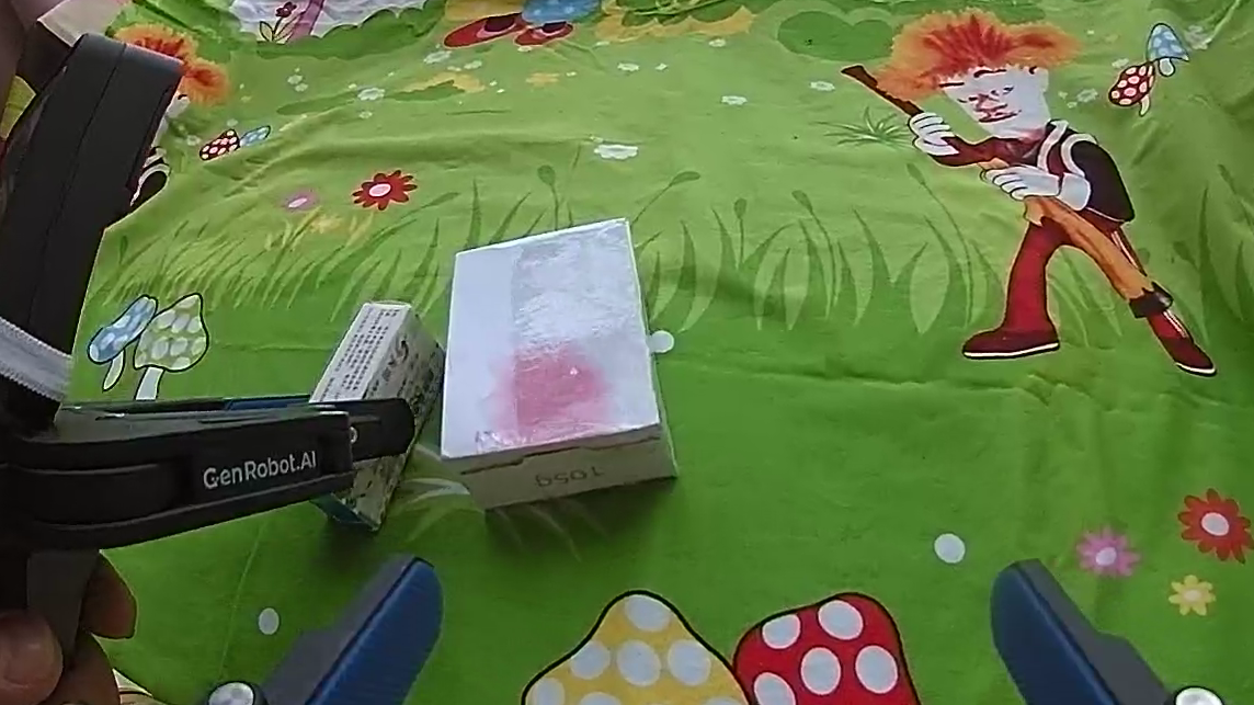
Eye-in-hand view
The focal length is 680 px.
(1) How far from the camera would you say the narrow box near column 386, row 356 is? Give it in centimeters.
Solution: 20.6 centimeters
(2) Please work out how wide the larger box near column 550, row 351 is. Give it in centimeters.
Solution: 6.5 centimeters
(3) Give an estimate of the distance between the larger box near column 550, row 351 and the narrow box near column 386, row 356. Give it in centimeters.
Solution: 6.0 centimeters
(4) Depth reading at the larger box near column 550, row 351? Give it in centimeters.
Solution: 20.2 centimeters
